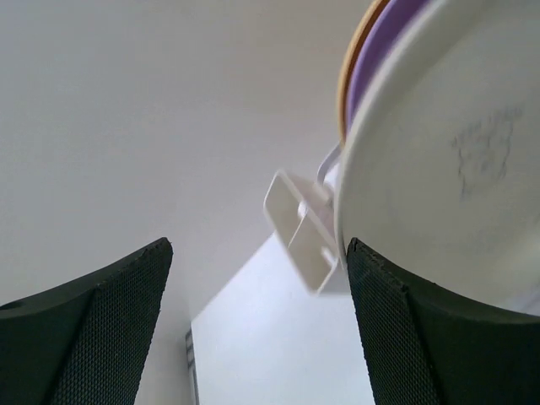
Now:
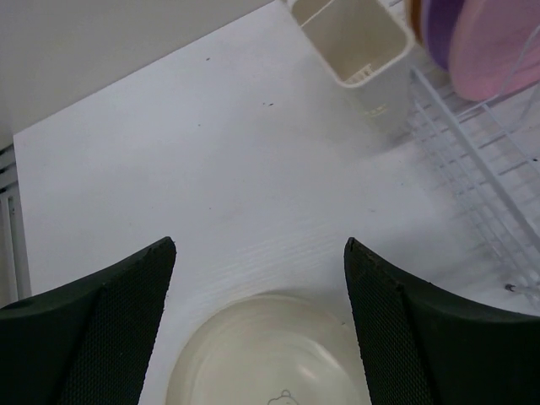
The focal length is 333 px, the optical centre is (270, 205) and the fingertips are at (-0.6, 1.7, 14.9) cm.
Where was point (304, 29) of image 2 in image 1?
[290, 251]
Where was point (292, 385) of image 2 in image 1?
out of view
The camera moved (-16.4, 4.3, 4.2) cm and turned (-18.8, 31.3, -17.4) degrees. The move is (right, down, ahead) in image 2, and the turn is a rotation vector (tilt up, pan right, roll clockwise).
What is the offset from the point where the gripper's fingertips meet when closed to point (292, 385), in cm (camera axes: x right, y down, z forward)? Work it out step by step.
Same point in image 1: out of view, so can't triangulate
Depth by eye ≈ 28.0 cm
Right of the camera ≈ 1.9 cm
Down from the camera ≈ 15.3 cm
Offset = (right, down, depth) − fingertips = (1.9, 15.3, 28.0) − (-0.6, 1.7, 14.9) = (2.5, 13.6, 13.1) cm
Between the fingers? no
